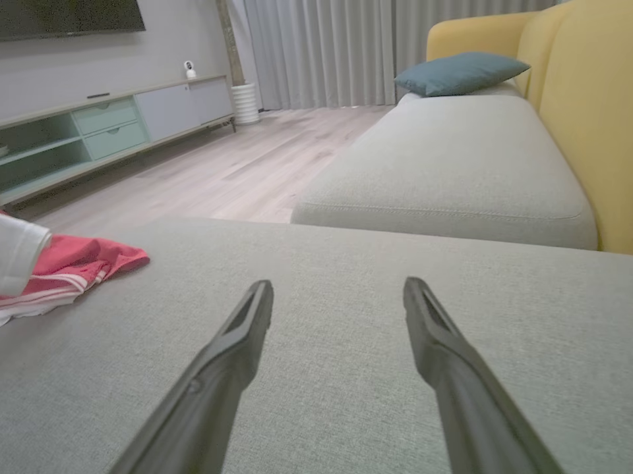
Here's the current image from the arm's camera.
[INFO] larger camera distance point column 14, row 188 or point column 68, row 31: point column 68, row 31
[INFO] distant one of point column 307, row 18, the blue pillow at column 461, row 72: point column 307, row 18
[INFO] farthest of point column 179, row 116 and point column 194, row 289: point column 179, row 116
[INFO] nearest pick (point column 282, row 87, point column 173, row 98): point column 173, row 98
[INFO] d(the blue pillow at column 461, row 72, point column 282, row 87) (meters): 3.01
